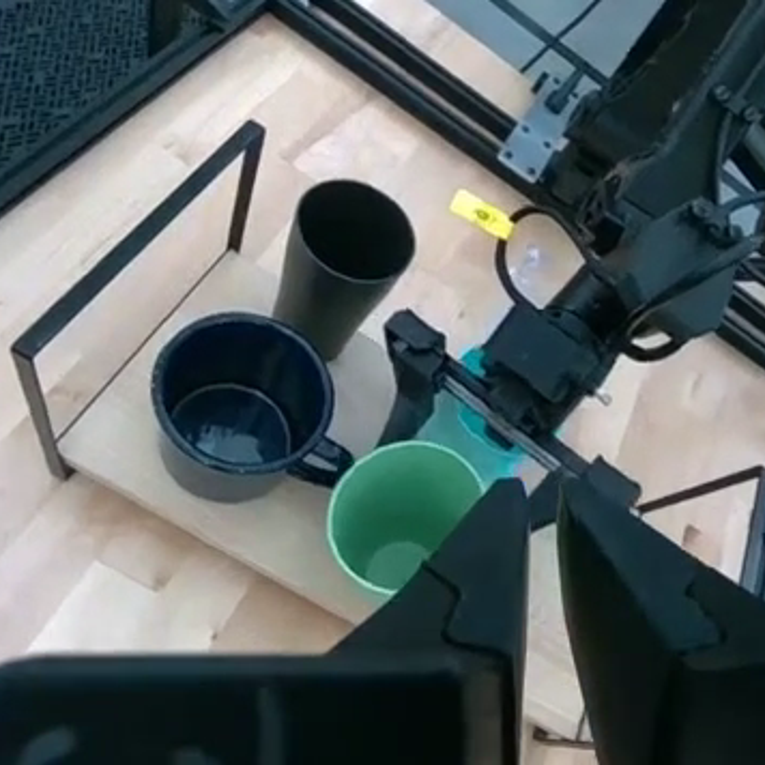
Put a dot at the midpoint of the dark mug at (243, 398) and the green cup at (405, 493): is the dark mug at (243, 398) to the dot's right or left? -> left
Coming at the green cup at (405, 493) from the side opposite the dark mug at (243, 398): is that the left or right in the camera image? -> right
